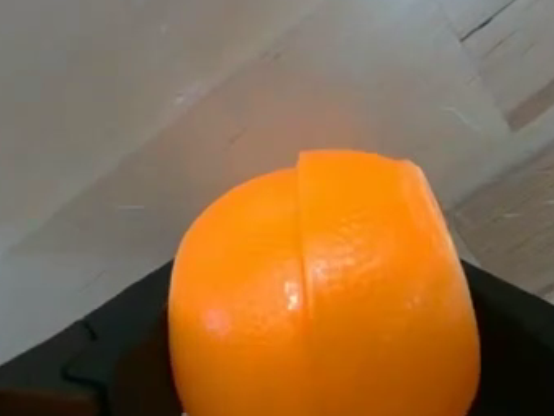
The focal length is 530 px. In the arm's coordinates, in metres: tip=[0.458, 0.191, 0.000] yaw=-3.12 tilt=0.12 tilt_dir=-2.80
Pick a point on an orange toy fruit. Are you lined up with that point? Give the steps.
Orange toy fruit: at (321, 318)
Going straight down, the gripper lands at: (326, 282)
Gap right in the image ~ -0.008 m
Gap up in the image ~ 0.014 m, after correcting for the viewing angle (in raw pixels, the point is below the landing spot)
Image right, in the arm's axes = (cos(yaw), sin(yaw)) = (cos(-3.12), sin(-3.12)) = (-1.000, -0.022)
Image up, in the arm's axes = (-sin(yaw), cos(yaw)) = (0.022, -1.000)
Move = gap right * image right + gap up * image up = -0.008 * (-1.000, -0.022) + 0.014 * (0.022, -1.000) = (0.008, -0.014) m
Target = tip + move = (0.458, 0.191) + (0.008, -0.014) = (0.466, 0.177) m
Distance to move = sqrt(0.008**2 + (-0.014)**2) = 0.016 m
Lined up (within 0.02 m)? 0.016 < 0.02, so yes
